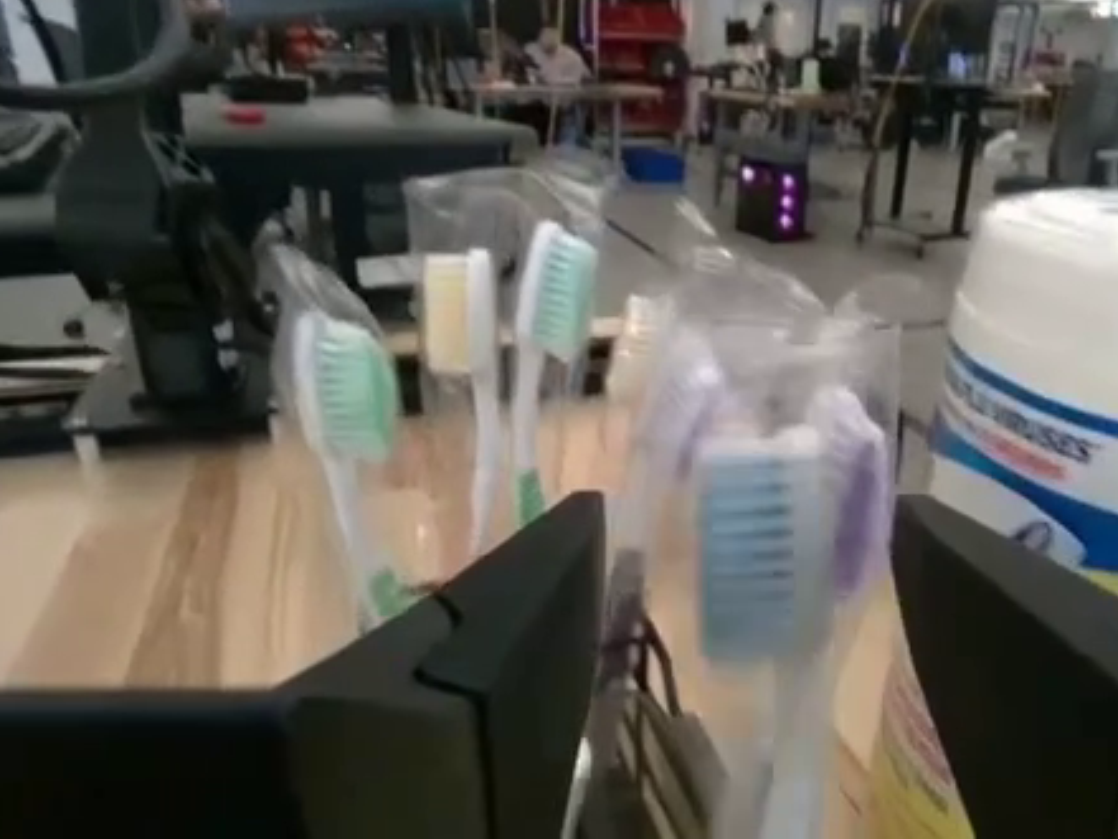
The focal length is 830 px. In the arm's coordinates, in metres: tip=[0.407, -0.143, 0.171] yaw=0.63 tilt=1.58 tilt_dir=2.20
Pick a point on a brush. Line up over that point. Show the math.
Brush: at (348, 399)
Spot straight below the gripper: (746, 591)
Offset right in the picture ≈ -0.074 m
Offset up in the picture ≈ 0.054 m
Picture right, in the arm's axes = (cos(yaw), sin(yaw)) = (cos(0.63), sin(0.63)) = (0.808, 0.589)
Picture up, in the arm's axes = (-sin(yaw), cos(yaw)) = (-0.589, 0.808)
Move = offset right × picture right + offset up × picture up = -0.074 × (0.808, 0.589) + 0.054 × (-0.589, 0.808) = (-0.092, 0.000) m
Target = tip + move = (0.407, -0.143) + (-0.092, 0.000) = (0.315, -0.143) m
Length of the move = √((-0.092)² + 0.000²) = 0.092 m
Lined up already (within 0.02 m)? 0.092 ≥ 0.02, so no
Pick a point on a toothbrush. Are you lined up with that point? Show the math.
Toothbrush: at (561, 259)
Spot straight below the gripper: (746, 591)
Offset right in the picture ≈ -0.037 m
Offset up in the picture ≈ 0.095 m
Picture right, in the arm's axes = (cos(yaw), sin(yaw)) = (cos(0.63), sin(0.63)) = (0.808, 0.589)
Picture up, in the arm's axes = (-sin(yaw), cos(yaw)) = (-0.589, 0.808)
Move = offset right × picture right + offset up × picture up = -0.037 × (0.808, 0.589) + 0.095 × (-0.589, 0.808) = (-0.086, 0.055) m
Target = tip + move = (0.407, -0.143) + (-0.086, 0.055) = (0.321, -0.088) m
Length of the move = √((-0.086)² + 0.055²) = 0.102 m
Lined up (within 0.02 m)? 0.102 ≥ 0.02, so no
